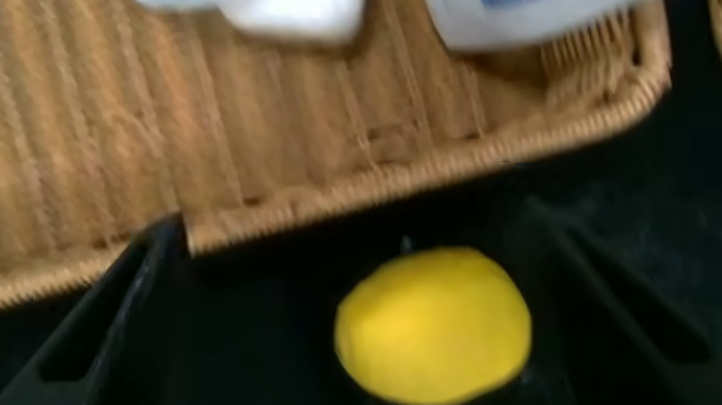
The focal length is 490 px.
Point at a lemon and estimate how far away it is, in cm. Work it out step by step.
Location: (434, 316)
Edges: (399, 258), (463, 400)
Apparent span = sqrt((463 - 399)^2 + (400 - 258)^2) = 156 px
Actual span ≈ 6.4 cm
Depth = focal length * actual span / apparent span = 490 * 6.4 / 156 = 20.1 cm
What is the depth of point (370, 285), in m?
0.197
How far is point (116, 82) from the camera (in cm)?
21.6
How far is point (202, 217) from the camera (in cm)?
22.3
